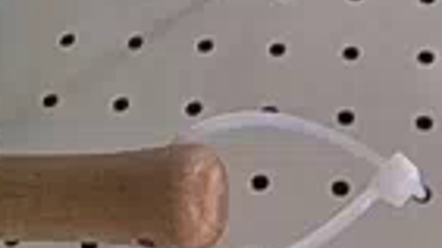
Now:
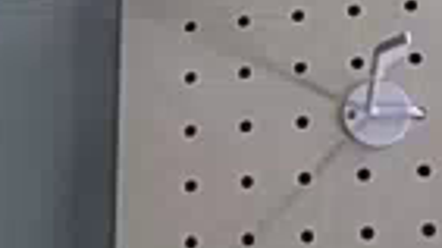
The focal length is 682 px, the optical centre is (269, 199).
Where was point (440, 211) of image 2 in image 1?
[367, 36]
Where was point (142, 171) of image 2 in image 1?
out of view
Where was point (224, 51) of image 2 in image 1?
out of view
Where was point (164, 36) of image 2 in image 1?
out of view
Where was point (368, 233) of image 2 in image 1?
[279, 53]
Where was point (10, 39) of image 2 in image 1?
out of view
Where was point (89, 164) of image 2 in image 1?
out of view
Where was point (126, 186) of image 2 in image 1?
out of view
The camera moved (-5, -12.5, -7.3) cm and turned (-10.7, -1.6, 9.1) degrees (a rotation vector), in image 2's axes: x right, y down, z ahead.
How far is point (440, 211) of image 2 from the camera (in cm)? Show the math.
Same point in image 1: (367, 36)
Lens distortion: small
With the camera's turn undone = (367, 36) rotated by (10.7, 1.6, -9.1) degrees = (354, -124)
Parallax in y = -124 - 211 = -335 px
Pixels from centre = -124 - 199 = -323 px
Depth = (focal length · move down - pixels from centre · move ahead) / parallax = (682 · (-12.5) - (-323) · (-7.3)) / (-335) = (-8525 - 2357.9) / (-335) = -10882.9 / (-335) = 32.5 cm
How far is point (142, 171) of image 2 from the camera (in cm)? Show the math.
Same point in image 1: out of view, so can't triangulate
Depth by eye ≈ 34.9 cm
